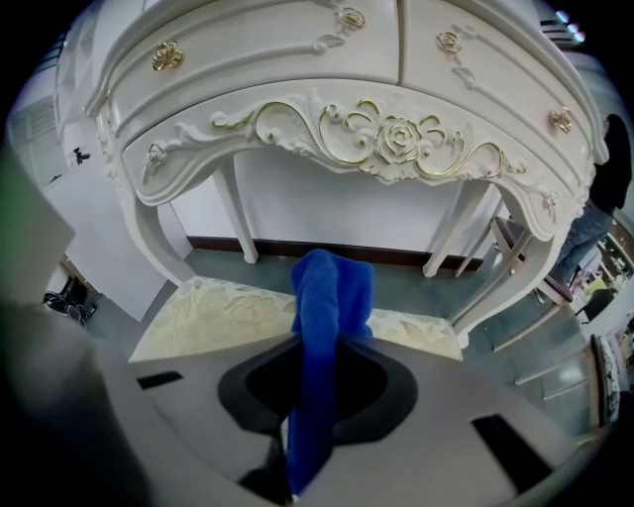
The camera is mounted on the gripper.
The camera is separated from the cloth at [331, 296] by 0.104 m.
The camera is separated from the spot at [234, 302] by 0.132 m.
The camera is separated from the spot at [397, 295] by 0.630 m.
The camera is separated from the spot at [400, 257] by 0.711 m.
The camera is separated from the spot at [391, 247] by 0.696 m.
The camera is separated from the spot at [323, 349] by 0.089 m.
